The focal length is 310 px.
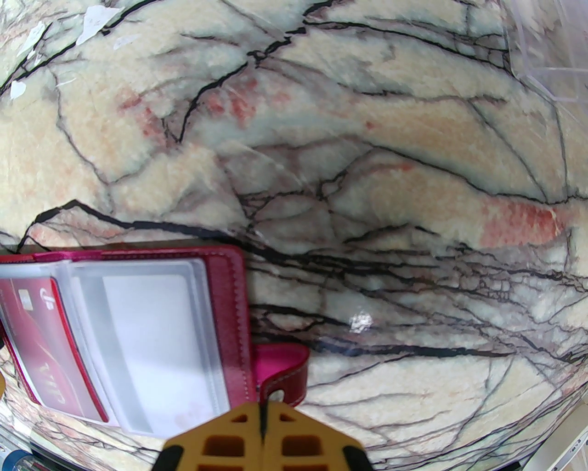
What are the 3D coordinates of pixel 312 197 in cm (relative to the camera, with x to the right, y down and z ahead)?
(1.6, -1.4, 10.6)

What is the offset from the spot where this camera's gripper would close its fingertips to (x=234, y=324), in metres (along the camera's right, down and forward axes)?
(-0.014, -0.017, 0.020)

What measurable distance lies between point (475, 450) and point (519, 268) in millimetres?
143

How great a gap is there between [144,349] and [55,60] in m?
0.14

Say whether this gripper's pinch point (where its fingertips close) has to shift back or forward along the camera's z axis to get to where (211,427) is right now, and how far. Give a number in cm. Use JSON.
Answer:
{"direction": "back", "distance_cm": 2.1}

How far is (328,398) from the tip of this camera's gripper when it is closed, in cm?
4.9

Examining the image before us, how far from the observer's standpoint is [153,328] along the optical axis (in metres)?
0.11

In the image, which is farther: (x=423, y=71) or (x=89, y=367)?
(x=89, y=367)

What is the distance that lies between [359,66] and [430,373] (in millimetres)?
135

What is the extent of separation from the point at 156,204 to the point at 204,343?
0.179 ft

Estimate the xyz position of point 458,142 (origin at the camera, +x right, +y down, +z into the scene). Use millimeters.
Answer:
(75, -37, 97)

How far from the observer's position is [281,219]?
108 mm

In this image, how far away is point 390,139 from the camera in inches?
3.92

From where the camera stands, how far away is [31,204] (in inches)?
4.45

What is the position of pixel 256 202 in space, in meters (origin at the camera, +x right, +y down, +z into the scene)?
(-0.003, -0.012, 0.107)

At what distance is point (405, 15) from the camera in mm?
87

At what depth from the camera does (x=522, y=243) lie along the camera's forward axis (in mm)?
103

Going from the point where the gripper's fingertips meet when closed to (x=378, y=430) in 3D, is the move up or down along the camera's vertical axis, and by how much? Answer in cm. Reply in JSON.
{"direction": "down", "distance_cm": 5.1}

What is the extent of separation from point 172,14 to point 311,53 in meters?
0.06

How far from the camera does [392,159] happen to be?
10.1 centimetres

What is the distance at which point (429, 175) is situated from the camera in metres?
0.10

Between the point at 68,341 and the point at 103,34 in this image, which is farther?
the point at 68,341

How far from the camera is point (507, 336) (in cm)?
11.3

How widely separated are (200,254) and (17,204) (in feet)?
0.34

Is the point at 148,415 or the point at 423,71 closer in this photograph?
the point at 423,71
